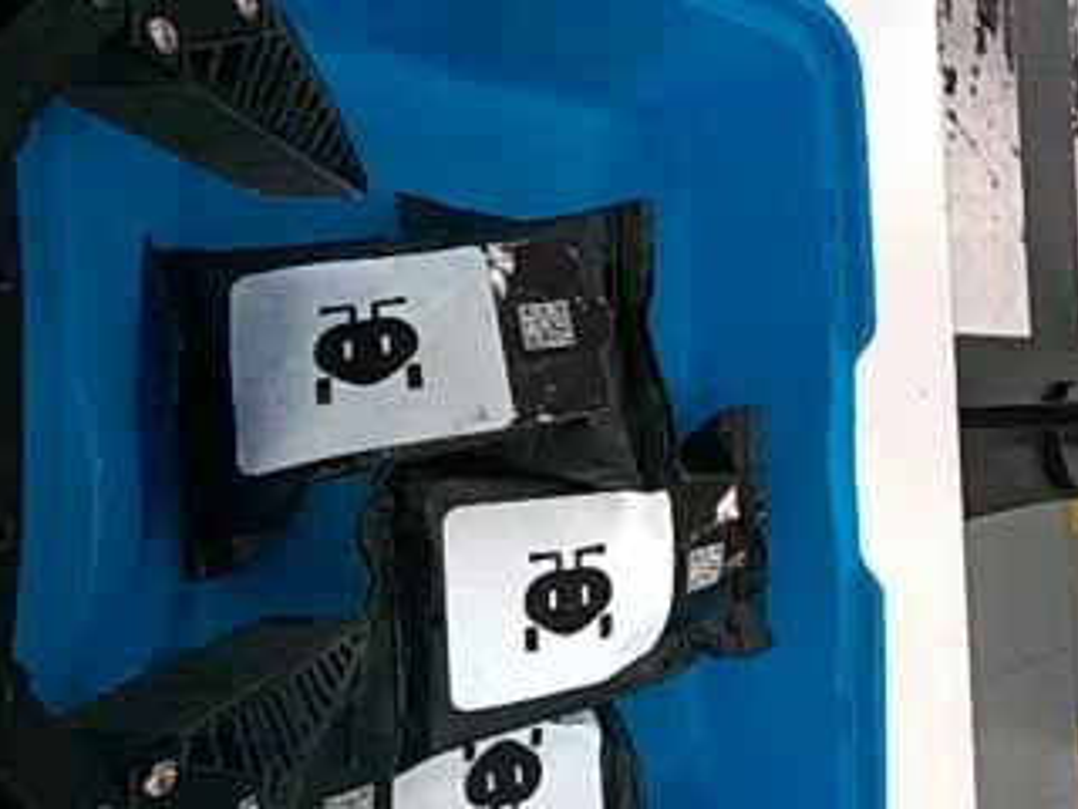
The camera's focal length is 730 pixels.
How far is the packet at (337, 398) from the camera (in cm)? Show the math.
True span: about 11.1 cm
Edge pixels: (177, 414), (620, 371)
Apparent span = sqrt((620 - 177)^2 + (414 - 371)^2) = 445 px
Distance = focal length * true span / apparent span = 730 * 11.1 / 445 = 18.2 cm
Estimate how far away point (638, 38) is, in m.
0.243
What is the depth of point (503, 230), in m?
0.200
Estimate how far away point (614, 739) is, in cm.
24.6
